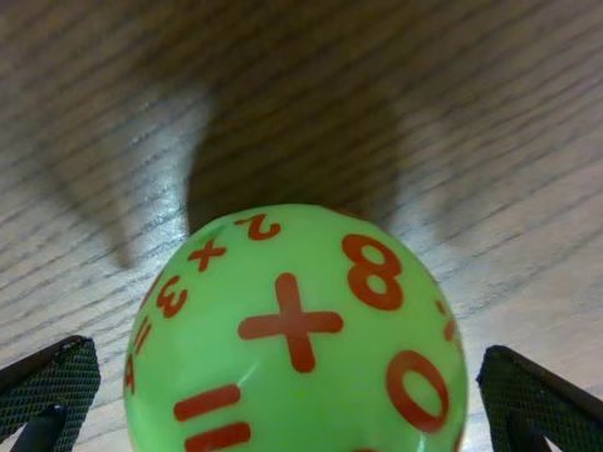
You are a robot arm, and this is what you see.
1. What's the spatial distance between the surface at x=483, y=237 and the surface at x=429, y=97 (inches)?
1.7 in
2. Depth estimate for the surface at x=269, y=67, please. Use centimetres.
8.6 cm
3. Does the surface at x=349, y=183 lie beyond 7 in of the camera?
No
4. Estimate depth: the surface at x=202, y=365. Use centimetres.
6.2 cm
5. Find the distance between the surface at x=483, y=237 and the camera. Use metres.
0.113 m
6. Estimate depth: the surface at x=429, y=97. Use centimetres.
9.2 cm
